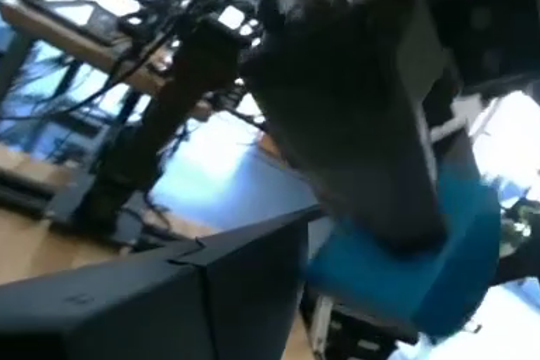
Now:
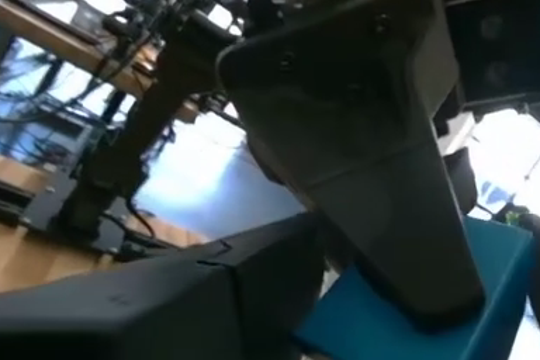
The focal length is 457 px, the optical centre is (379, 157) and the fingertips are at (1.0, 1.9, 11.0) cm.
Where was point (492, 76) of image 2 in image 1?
[488, 62]
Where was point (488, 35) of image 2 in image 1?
[478, 26]
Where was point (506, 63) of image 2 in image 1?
[499, 50]
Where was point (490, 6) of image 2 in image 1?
out of view
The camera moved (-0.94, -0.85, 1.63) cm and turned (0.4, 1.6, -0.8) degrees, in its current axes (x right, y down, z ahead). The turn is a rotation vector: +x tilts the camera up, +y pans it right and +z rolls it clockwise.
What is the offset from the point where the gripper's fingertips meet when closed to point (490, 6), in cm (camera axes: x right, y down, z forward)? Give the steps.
Match in image 1: out of view, so can't triangulate
Depth by eye: about 15.5 cm
Right of the camera = (x - centre x) * depth / focal length = (490 - 379) * 15.5 / 457 = 3.8 cm
Down from the camera = (y - centre y) * depth / focal length = (6 - 157) * 15.5 / 457 = -5.1 cm
Offset = (right, down, depth) - fingertips = (3.8, -5.1, 15.5) - (1.0, 1.9, 11.0) = (2.8, -7.0, 4.5) cm
Between the fingers? no
